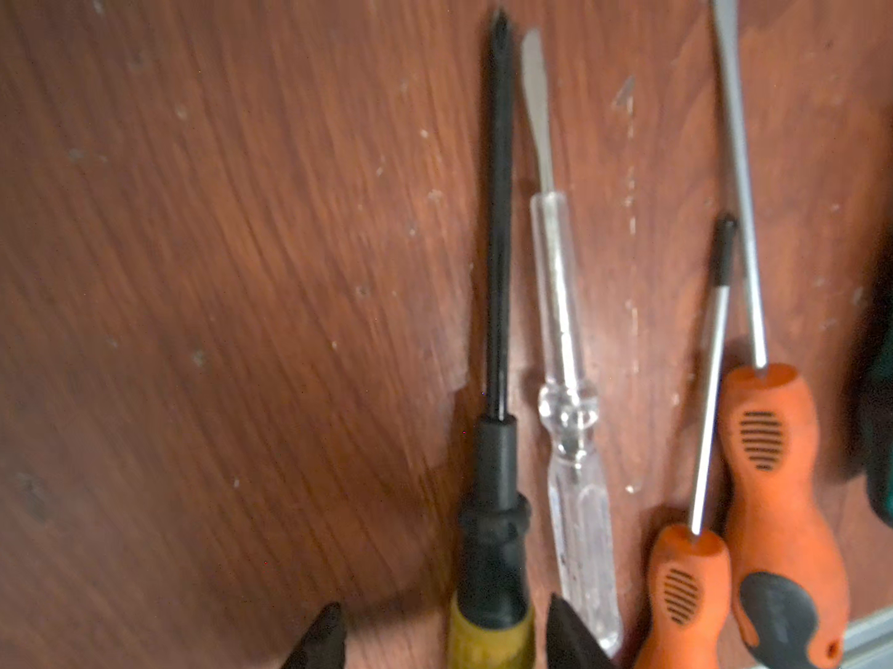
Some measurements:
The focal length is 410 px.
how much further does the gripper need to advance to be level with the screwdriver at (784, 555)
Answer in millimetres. 8
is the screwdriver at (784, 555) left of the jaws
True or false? false
